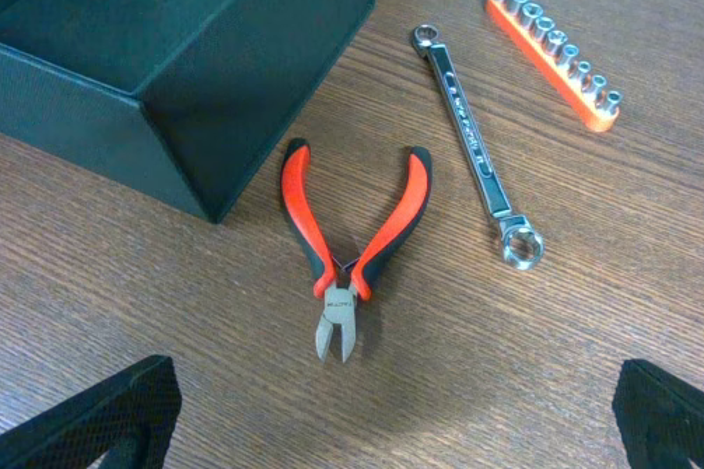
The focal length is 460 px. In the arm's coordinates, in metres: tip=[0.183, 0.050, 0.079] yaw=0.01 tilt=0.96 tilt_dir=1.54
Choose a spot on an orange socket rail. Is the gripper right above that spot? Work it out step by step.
Orange socket rail: at (598, 119)
Spot straight below the gripper: (380, 427)
Gap right in the picture ≈ 0.115 m
Gap up in the picture ≈ 0.154 m
Picture right, in the arm's axes = (cos(yaw), sin(yaw)) = (cos(0.01), sin(0.01)) = (1.000, 0.010)
Picture up, in the arm's axes = (-sin(yaw), cos(yaw)) = (-0.010, 1.000)
Move = gap right * picture right + gap up * picture up = 0.115 * (1.000, 0.010) + 0.154 * (-0.010, 1.000) = (0.113, 0.155) m
Target = tip + move = (0.183, 0.050) + (0.113, 0.155) = (0.296, 0.205) m
Distance to move = sqrt(0.113^2 + 0.155^2) = 0.192 m
Lined up (within 0.02 m)? 0.192 >= 0.02, so no
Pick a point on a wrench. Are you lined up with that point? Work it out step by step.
Wrench: at (519, 238)
Spot straight below the gripper: (380, 427)
Gap right in the picture ≈ 0.064 m
Gap up in the picture ≈ 0.082 m
Picture right, in the arm's axes = (cos(yaw), sin(yaw)) = (cos(0.01), sin(0.01)) = (1.000, 0.010)
Picture up, in the arm's axes = (-sin(yaw), cos(yaw)) = (-0.010, 1.000)
Move = gap right * picture right + gap up * picture up = 0.064 * (1.000, 0.010) + 0.082 * (-0.010, 1.000) = (0.063, 0.083) m
Target = tip + move = (0.183, 0.050) + (0.063, 0.083) = (0.246, 0.133) m
Distance to move = sqrt(0.063^2 + 0.083^2) = 0.104 m
Lined up (within 0.02 m)? 0.104 >= 0.02, so no
